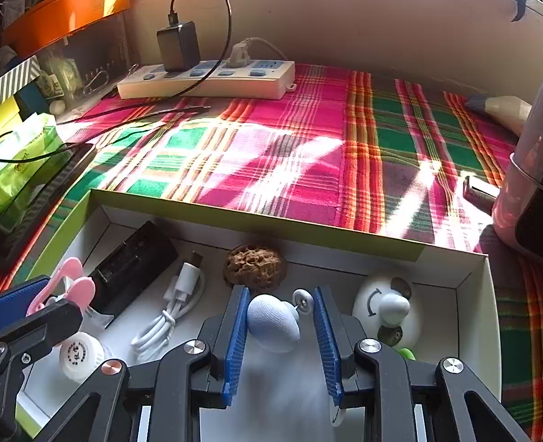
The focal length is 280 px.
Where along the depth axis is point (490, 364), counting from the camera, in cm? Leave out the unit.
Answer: 7.9
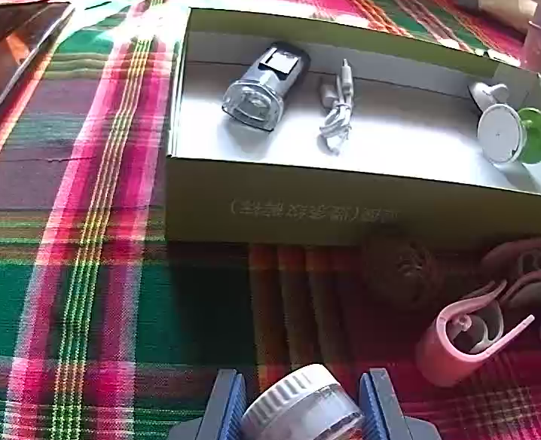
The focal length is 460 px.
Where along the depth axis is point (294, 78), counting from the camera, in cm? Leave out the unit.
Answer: 22.8
